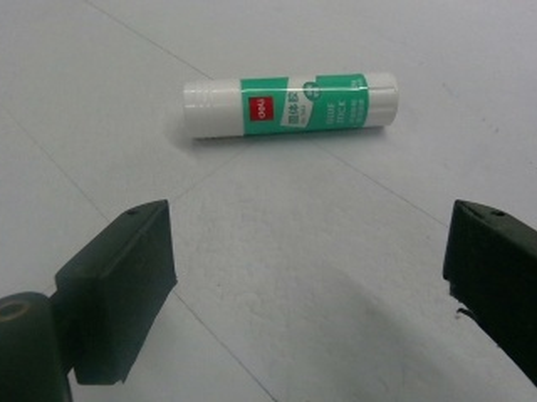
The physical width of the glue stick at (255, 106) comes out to 0.9 inches.
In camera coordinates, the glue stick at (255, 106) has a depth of 6.3 inches.
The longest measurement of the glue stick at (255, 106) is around 3.7 inches.
